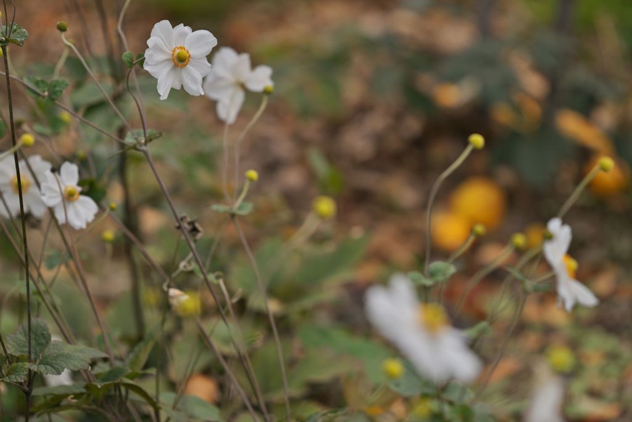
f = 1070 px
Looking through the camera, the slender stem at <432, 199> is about 69 cm away.
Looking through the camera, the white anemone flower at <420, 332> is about 60 cm away.
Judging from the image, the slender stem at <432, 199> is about 9 cm long.
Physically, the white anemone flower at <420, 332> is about 8 cm in length.
